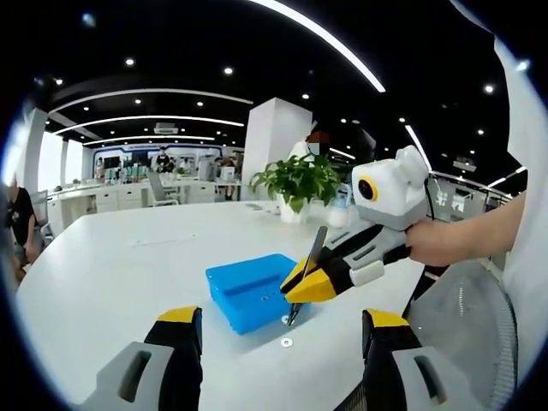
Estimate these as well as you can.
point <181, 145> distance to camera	429.8 centimeters
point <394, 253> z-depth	14.9 centimeters
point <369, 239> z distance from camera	18.6 centimeters
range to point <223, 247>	50.1 centimeters
